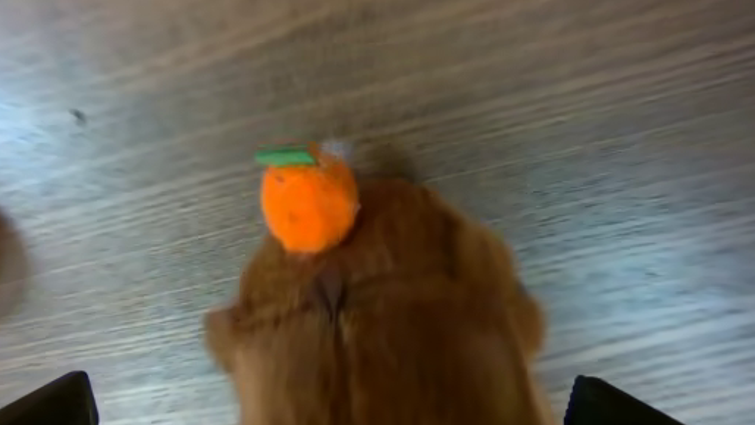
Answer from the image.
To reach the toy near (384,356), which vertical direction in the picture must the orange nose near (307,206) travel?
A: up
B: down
B

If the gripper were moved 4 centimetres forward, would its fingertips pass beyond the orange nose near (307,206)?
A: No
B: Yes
B

